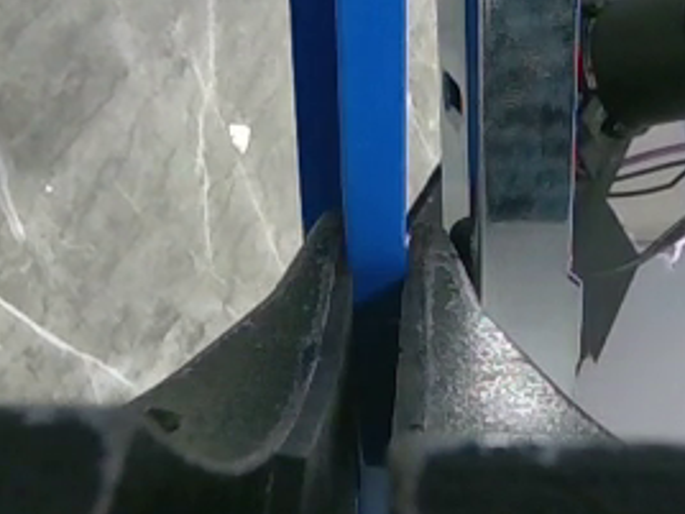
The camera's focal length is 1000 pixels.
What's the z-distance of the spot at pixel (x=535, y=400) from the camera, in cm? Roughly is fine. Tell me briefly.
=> Approximately 8cm.
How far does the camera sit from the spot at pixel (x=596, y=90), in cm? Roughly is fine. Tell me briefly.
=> Roughly 45cm.
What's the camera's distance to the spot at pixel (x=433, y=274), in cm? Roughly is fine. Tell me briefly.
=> About 12cm.
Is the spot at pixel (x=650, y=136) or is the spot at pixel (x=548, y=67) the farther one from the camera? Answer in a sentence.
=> That would be the spot at pixel (x=650, y=136).
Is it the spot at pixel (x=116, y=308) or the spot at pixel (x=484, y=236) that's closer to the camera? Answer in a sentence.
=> That would be the spot at pixel (x=484, y=236).
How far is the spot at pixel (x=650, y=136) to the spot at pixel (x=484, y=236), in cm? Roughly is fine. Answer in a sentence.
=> That's roughly 41cm.
